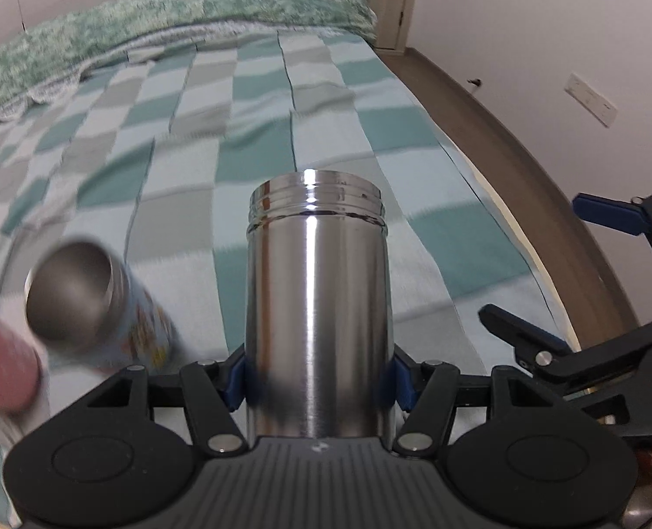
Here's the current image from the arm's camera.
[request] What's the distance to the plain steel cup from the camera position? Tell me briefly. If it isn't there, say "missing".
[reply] Around 0.107 meters.
